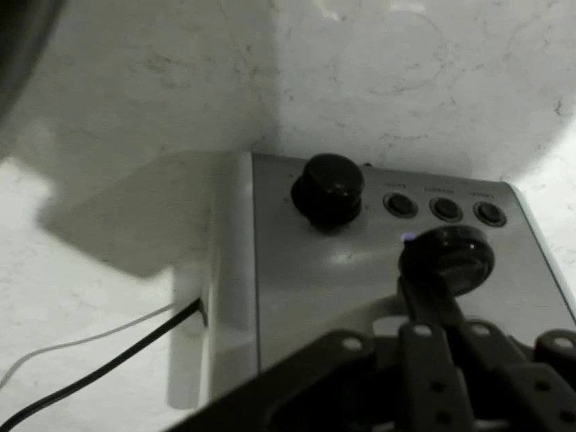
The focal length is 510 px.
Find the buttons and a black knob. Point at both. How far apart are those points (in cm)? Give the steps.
Buttons: pixel (445, 210), depth ≈ 22.2 cm
Black knob: pixel (329, 186), depth ≈ 19.4 cm
Offset across the image ≈ 5.2 cm
Depth offset = 22.2 - 19.4 = 2.8 cm
Straight-line distance = √(offset across the image² + depth offset²) = √(5.2² + 2.8²) = 5.9 cm
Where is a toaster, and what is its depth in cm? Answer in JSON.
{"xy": [308, 293], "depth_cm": 18.5}
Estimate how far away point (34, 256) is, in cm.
28.9
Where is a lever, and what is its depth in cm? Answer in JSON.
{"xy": [462, 258], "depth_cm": 16.0}
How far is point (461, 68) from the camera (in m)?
0.223
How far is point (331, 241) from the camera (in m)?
0.201
